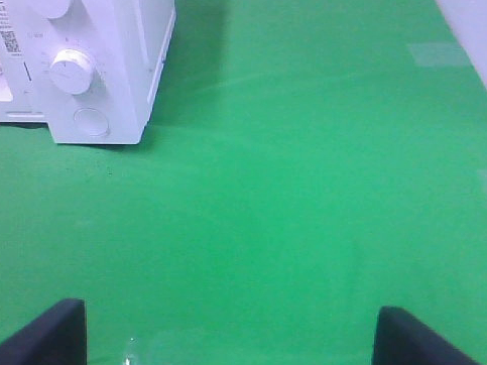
Please work out how wide the round button at pixel (90, 121) is.
(A) 33 mm (B) 8 mm (C) 16 mm
(A)
how far away is the microwave from the camera in this shot
(A) 444 mm (B) 207 mm (C) 96 mm
(A)
Along the viewing direction, how far away is the round button at pixel (90, 121)?
(A) 506 mm (B) 900 mm (C) 1601 mm (D) 2848 mm
(A)
Estimate, in the real 3D scene, the distance from the microwave at pixel (68, 55) to the round button at pixel (90, 121).
(A) 693 mm (B) 77 mm (C) 160 mm (D) 333 mm
(B)
